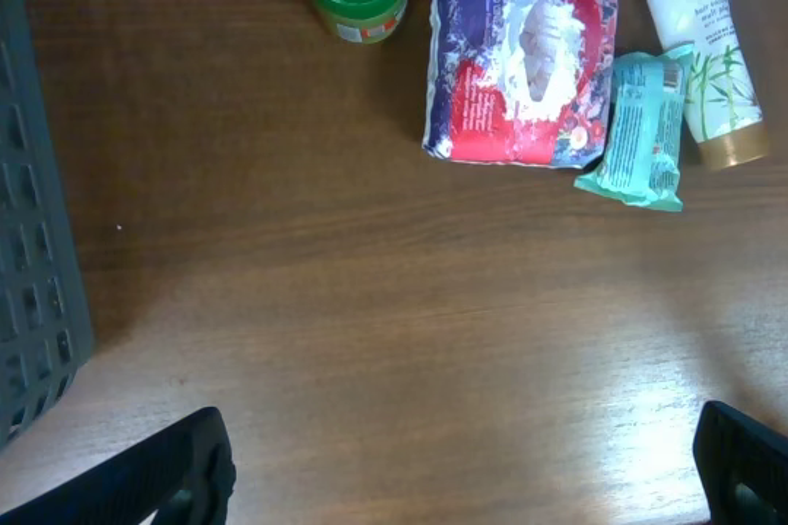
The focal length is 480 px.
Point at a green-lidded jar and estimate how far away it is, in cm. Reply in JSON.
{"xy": [362, 21], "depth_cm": 29.3}
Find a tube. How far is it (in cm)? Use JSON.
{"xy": [712, 95], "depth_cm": 35.4}
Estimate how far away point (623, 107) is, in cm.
35.0
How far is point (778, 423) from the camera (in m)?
0.461
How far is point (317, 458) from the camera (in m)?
0.406
